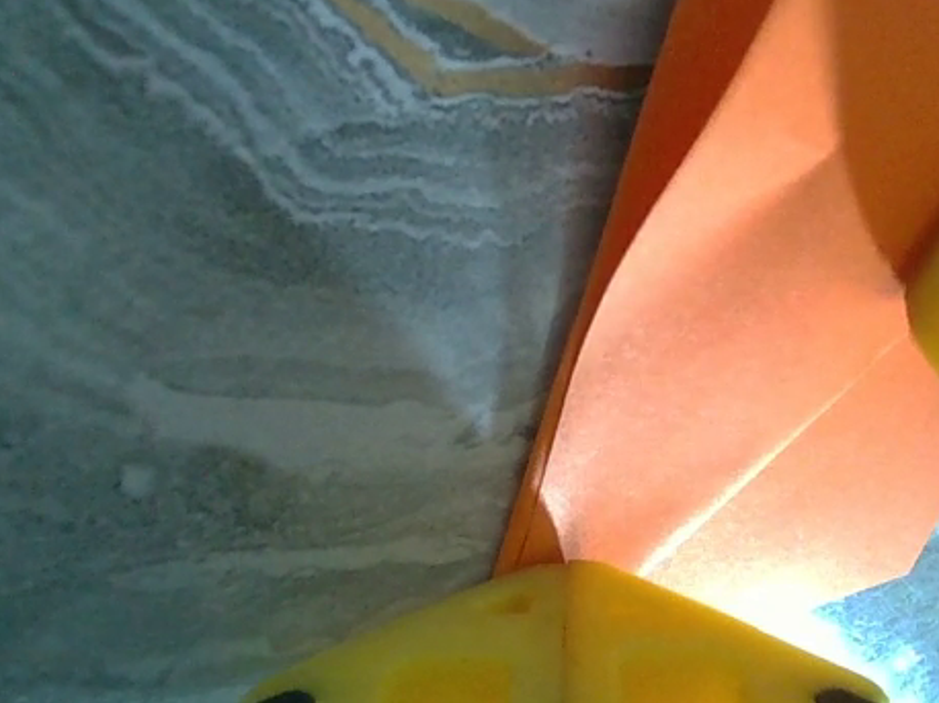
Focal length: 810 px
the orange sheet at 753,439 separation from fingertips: 1.2 inches.
